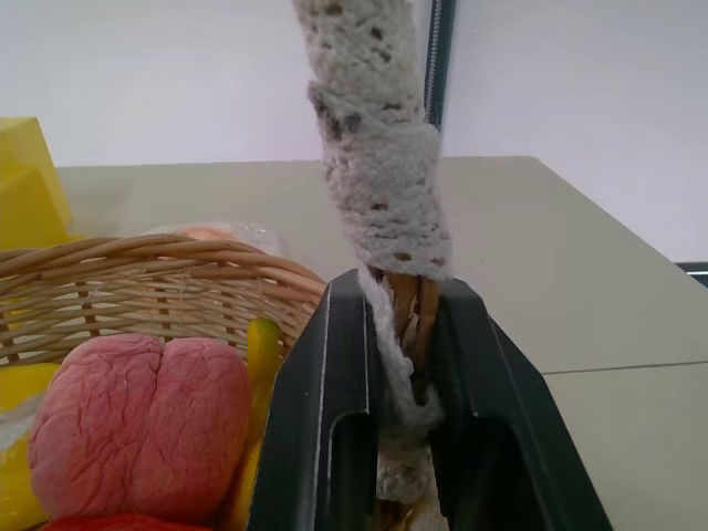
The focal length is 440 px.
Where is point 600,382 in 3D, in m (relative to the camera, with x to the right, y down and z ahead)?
(0.147, 0.068, 0.250)

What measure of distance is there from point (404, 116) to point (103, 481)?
13.2 centimetres

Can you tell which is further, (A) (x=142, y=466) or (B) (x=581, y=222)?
(B) (x=581, y=222)

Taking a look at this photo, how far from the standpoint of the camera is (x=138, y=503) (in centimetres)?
12.7

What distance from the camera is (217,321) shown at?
0.695ft

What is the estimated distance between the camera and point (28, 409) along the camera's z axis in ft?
0.547

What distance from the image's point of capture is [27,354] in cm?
20.3

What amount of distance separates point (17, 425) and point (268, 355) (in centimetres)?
9.7

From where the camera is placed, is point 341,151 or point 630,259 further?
point 630,259

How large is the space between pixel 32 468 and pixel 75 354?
0.114 ft

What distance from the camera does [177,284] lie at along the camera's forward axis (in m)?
0.207

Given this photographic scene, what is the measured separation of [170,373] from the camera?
14.8cm

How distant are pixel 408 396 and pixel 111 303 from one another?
18.8 cm

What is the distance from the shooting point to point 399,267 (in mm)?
65

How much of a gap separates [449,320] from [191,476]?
0.356 feet

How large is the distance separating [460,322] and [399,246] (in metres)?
0.015

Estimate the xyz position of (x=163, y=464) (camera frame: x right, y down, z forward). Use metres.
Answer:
(-0.056, 0.061, 0.131)

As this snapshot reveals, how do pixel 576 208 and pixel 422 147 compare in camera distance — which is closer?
pixel 422 147

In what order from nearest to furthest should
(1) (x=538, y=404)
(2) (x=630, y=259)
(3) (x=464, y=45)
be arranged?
(1) (x=538, y=404) → (2) (x=630, y=259) → (3) (x=464, y=45)

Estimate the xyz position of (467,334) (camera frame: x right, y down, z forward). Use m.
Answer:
(0.018, 0.010, 0.063)

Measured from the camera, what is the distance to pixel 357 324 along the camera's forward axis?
0.210 feet

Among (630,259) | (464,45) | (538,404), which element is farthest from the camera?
(464,45)

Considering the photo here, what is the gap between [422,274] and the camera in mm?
65
